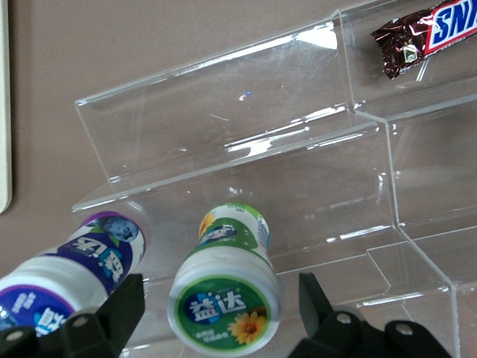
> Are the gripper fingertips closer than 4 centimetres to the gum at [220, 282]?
Yes
